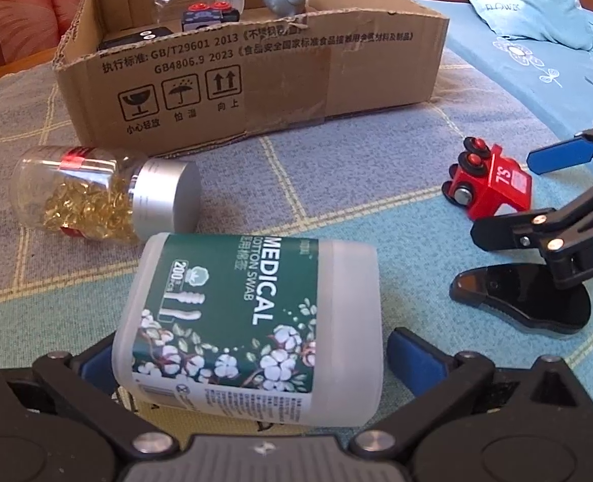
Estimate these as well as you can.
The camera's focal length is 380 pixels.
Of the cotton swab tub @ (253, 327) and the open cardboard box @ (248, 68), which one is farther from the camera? the open cardboard box
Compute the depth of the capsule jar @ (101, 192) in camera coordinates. 14.8 cm
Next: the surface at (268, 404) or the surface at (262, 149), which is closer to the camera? the surface at (268, 404)
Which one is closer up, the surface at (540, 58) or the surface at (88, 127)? the surface at (88, 127)
